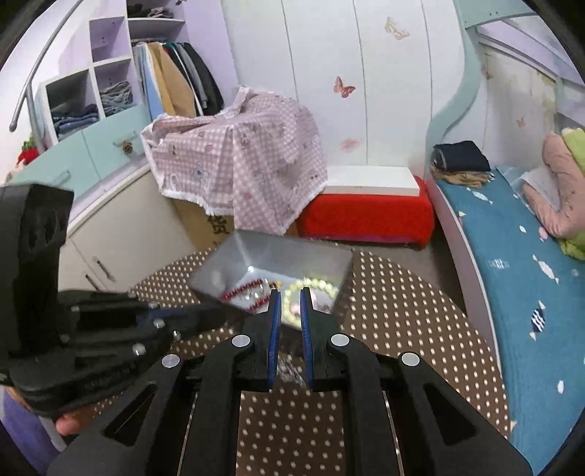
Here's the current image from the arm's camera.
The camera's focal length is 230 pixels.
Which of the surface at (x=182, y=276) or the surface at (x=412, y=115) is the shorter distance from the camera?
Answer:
surface at (x=182, y=276)
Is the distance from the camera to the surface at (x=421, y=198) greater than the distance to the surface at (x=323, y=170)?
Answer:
no
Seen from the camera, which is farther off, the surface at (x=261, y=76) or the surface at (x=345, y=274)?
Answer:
surface at (x=261, y=76)
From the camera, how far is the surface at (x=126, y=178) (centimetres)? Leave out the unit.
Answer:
74.4
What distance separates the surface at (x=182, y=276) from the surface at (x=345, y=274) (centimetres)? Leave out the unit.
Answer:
25.1
